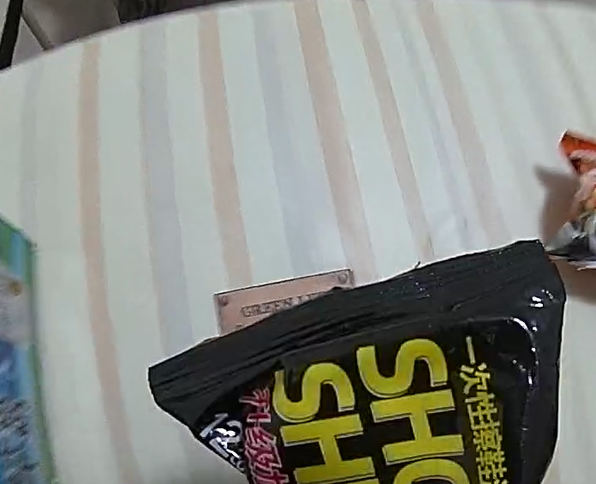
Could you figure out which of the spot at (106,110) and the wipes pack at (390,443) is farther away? spot at (106,110)
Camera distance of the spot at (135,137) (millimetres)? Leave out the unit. 320
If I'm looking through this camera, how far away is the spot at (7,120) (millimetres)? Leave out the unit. 326
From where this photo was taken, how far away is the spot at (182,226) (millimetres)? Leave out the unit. 303
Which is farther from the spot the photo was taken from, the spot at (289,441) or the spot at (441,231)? spot at (441,231)
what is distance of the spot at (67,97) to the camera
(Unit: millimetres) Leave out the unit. 330
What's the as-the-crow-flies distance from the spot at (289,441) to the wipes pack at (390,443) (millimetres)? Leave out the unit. 18
